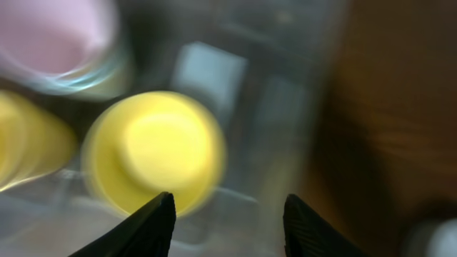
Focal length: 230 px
Turn this photo upside down. Is the yellow cup seen at (37,138) then to the left or right of the gripper? -> right
To push the yellow cup seen at (37,138) aside, should the gripper travel along the left or right part of the frame? -> left
